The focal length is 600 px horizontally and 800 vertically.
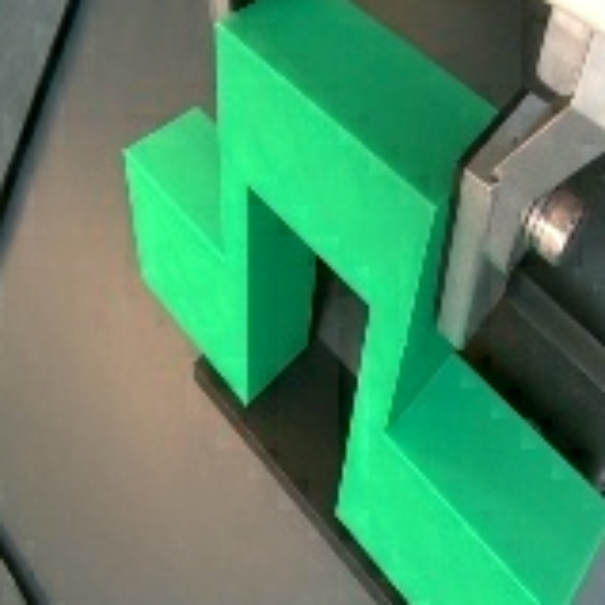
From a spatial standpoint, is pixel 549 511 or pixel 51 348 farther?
pixel 51 348

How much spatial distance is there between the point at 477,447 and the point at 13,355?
0.253 m

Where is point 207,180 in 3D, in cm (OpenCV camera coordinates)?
(-2.9, -2.8, 18.3)

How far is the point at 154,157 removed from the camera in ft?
0.610

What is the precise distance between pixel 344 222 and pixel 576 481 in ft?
0.241

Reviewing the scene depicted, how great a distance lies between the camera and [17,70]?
0.286 meters

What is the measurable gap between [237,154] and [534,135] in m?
0.071

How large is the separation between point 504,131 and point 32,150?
0.868 ft

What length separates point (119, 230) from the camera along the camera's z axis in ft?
0.903

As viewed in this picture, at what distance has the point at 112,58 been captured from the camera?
0.278 meters

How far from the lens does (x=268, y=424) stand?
201mm

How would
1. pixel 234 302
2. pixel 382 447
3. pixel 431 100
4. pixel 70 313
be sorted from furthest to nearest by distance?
pixel 70 313 > pixel 234 302 > pixel 382 447 > pixel 431 100

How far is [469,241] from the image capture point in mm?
104

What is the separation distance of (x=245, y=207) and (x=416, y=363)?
5.1 centimetres

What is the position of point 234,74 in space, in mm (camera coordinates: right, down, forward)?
(-15, -37, 131)

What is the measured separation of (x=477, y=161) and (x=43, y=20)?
249 mm

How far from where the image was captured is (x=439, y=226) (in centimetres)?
10.8

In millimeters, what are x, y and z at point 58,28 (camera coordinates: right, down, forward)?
(-117, -99, 293)

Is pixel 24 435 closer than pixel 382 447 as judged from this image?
No

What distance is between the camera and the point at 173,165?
7.28 inches

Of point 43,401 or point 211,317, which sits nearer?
point 211,317

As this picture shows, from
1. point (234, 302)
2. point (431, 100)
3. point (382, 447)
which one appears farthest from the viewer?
point (234, 302)

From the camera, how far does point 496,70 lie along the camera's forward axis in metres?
0.199
